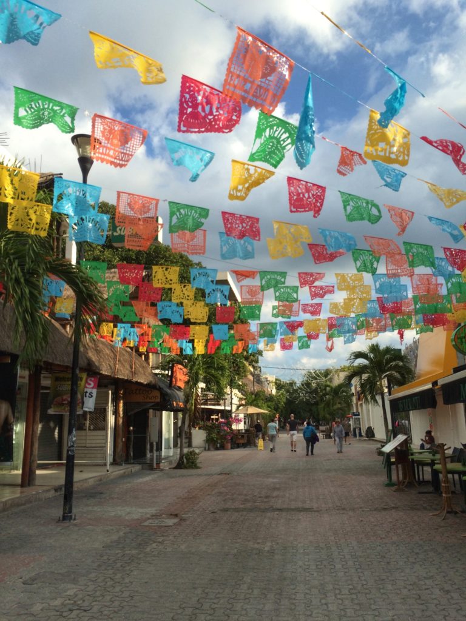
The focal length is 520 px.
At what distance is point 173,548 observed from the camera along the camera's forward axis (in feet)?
23.7

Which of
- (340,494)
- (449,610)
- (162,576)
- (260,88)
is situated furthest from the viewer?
(340,494)

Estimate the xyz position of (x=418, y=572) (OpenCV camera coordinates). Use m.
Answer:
(2.10, 2.97, 5.84)

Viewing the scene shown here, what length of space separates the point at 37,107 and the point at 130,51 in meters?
1.59

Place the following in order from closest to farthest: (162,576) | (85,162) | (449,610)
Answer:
(449,610) → (162,576) → (85,162)

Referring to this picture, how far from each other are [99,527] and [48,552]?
71.3 inches

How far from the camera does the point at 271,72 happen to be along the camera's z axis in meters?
7.07

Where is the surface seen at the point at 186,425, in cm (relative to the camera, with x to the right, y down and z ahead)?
(-308, 762, 3425)

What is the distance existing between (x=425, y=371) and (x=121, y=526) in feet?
67.0

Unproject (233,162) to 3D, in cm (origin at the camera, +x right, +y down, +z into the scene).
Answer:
(1, -261, 912)

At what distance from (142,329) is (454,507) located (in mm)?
12356

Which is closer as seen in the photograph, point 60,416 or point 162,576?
point 162,576

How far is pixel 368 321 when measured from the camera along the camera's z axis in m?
18.8

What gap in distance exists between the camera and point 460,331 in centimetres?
996

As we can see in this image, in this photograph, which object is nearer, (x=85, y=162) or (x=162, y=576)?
(x=162, y=576)

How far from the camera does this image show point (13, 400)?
36.0ft

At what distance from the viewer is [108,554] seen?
6.88m

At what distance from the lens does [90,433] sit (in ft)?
66.2

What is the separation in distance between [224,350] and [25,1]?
56.0 feet

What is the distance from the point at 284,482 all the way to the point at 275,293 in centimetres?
546

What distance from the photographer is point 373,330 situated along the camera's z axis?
758 inches

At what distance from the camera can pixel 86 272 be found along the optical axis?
967 cm

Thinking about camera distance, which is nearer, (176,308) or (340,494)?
(340,494)
